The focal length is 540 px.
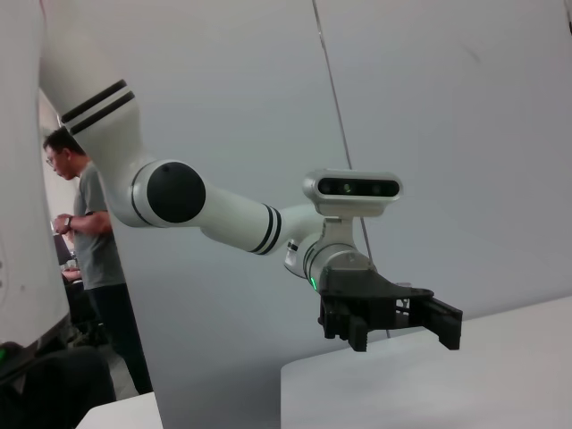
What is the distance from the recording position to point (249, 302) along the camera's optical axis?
2.988 ft

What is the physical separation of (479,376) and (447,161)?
1.195 ft

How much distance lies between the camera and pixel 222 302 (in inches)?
35.82

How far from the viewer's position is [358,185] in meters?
0.543

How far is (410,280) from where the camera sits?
914 millimetres

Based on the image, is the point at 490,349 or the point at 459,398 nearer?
the point at 459,398

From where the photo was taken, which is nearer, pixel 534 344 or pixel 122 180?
pixel 122 180

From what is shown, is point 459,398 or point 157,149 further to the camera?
point 157,149

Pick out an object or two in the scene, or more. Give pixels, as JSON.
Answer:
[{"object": "man", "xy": [89, 231]}]

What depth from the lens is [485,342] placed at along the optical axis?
2.598 ft

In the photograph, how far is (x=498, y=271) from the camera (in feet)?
3.009

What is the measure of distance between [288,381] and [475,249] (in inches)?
14.93

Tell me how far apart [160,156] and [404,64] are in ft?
1.387

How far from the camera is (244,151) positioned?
88.5 centimetres

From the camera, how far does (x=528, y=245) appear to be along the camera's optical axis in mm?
915

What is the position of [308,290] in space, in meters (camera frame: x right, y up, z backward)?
(0.028, -0.125, -0.912)

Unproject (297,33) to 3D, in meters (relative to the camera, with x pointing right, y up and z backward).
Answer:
(0.008, 0.292, -0.869)

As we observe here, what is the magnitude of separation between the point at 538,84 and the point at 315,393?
0.608 metres
